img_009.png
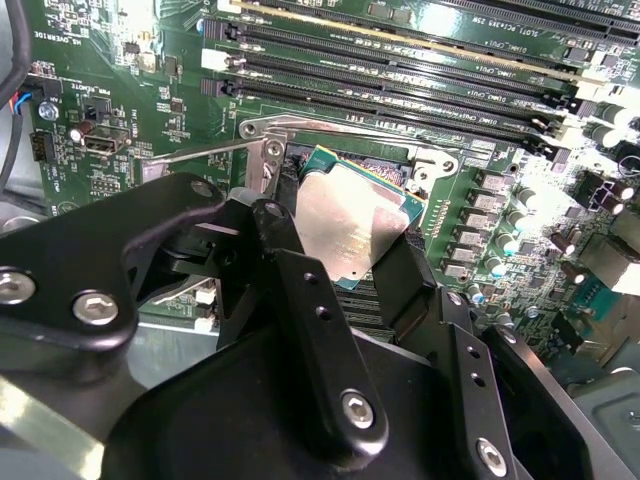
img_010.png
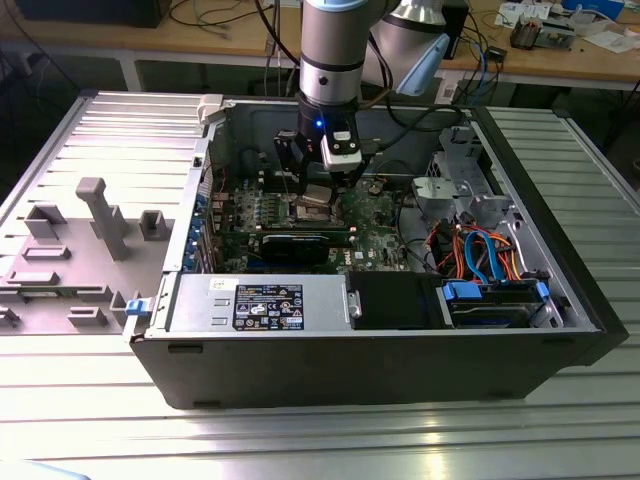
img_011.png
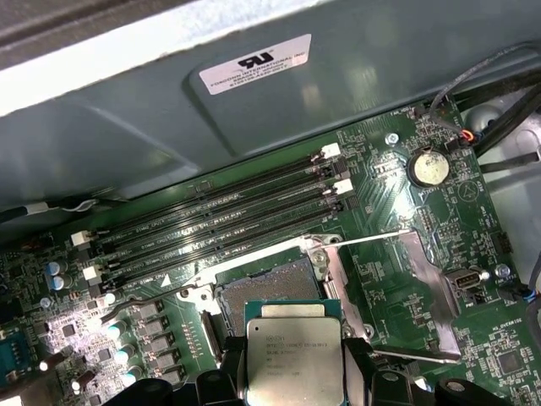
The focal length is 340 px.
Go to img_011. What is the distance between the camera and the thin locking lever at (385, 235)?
196 millimeters

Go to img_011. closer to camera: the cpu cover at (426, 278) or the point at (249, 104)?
the point at (249, 104)

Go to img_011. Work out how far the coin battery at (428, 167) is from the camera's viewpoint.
192 millimeters

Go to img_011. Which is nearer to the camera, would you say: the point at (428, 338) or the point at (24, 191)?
the point at (24, 191)

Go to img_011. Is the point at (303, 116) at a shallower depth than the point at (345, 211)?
yes

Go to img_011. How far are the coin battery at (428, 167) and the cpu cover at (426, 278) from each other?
65 millimeters

